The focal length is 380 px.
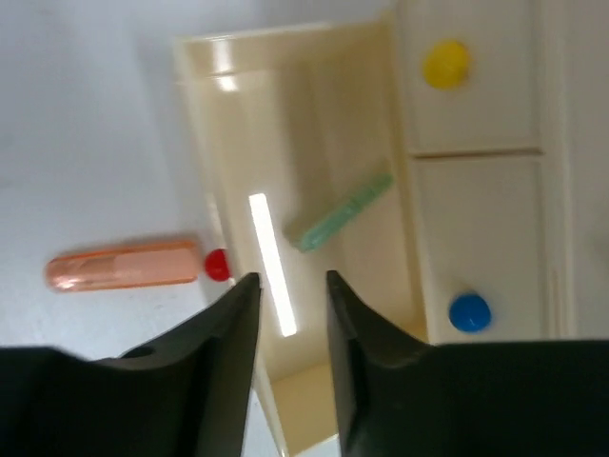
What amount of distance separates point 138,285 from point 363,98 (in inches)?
7.69

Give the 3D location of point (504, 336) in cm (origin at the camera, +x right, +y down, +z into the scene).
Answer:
(8.9, 4.7, 16.7)

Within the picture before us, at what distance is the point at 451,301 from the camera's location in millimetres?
197

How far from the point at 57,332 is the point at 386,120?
0.848 ft

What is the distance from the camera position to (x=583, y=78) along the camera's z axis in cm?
11.0

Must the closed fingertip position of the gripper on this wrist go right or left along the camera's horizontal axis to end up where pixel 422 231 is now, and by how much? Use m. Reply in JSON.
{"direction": "right", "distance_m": 0.069}

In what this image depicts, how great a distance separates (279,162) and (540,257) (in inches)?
6.60

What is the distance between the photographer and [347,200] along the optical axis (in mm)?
275

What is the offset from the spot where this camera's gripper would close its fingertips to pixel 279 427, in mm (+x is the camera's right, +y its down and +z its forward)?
(-10, 87, 54)

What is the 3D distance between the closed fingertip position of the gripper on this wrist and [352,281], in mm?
146

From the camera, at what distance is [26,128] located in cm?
20.4

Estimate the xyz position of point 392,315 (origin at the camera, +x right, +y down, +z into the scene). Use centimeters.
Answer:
(7.0, 6.8, 30.5)

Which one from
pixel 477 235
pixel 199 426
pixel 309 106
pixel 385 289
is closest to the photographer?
pixel 199 426

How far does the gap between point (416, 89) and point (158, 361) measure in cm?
16.6

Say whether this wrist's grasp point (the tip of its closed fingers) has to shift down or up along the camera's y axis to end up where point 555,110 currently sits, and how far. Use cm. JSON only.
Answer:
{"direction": "up", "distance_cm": 5.8}

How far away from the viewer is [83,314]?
22.8 cm

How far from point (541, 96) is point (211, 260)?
170 mm

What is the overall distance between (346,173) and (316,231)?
4.8 centimetres

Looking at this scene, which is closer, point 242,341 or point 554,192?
point 242,341

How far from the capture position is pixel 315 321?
11.19 inches

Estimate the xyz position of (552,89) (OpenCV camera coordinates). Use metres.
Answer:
(0.079, -0.045, 0.119)

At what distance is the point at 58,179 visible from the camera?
212mm

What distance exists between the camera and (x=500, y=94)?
0.14 metres

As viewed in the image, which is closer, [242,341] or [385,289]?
[242,341]

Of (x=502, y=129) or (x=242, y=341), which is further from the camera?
(x=502, y=129)

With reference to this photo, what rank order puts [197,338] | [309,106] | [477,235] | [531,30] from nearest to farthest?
[197,338]
[531,30]
[477,235]
[309,106]

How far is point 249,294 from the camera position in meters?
0.12
